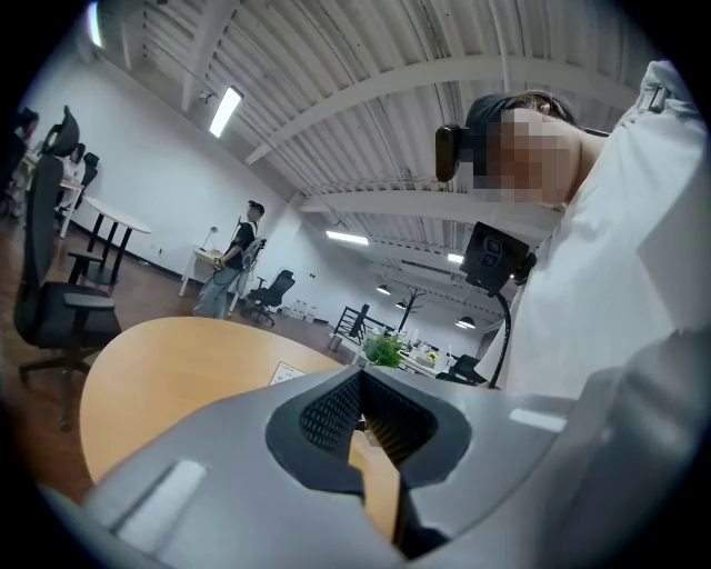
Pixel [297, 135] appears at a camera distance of 81.0 in.
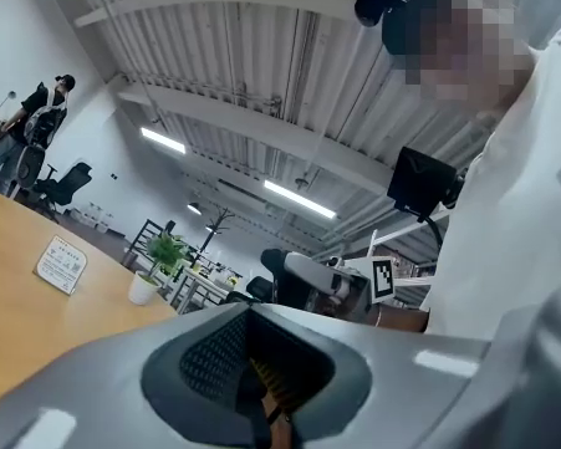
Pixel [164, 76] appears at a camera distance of 85.8 in.
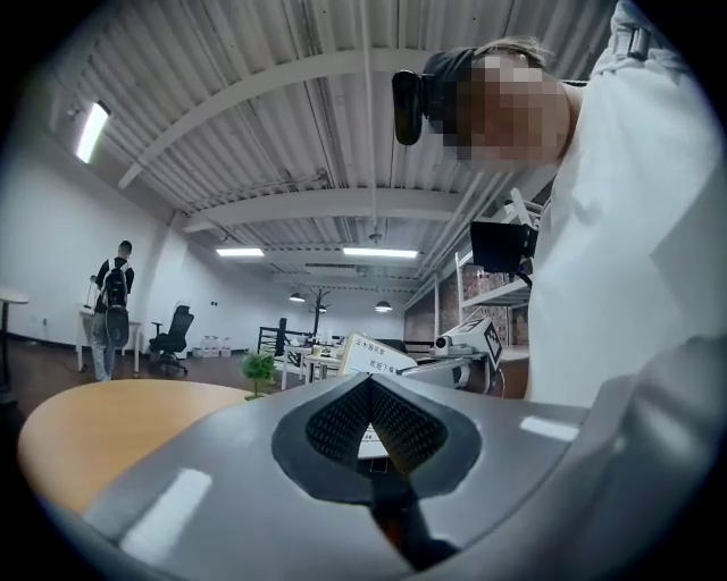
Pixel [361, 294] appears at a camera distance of 194.6 in.
